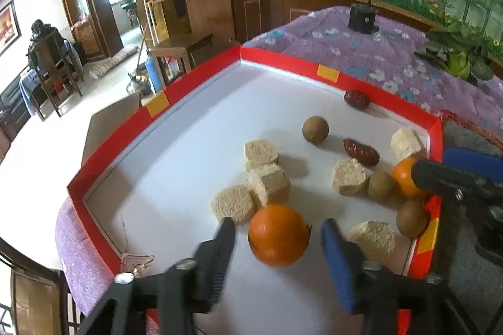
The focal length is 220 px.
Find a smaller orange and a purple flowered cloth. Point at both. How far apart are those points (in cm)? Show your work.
Smaller orange: pixel (279, 234), depth ≈ 10.4 cm
Purple flowered cloth: pixel (382, 58), depth ≈ 30.9 cm
Difference in the image plane ≈ 28.9 cm
Depth difference = 30.9 - 10.4 = 20.5 cm
Total distance = √(difference in the image plane² + depth difference²) = √(28.9² + 20.5²) = 35.4 cm
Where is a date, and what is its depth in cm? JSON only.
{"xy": [358, 151], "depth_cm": 16.4}
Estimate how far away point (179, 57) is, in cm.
106.6
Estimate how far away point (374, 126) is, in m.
0.199
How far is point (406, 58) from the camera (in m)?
0.322
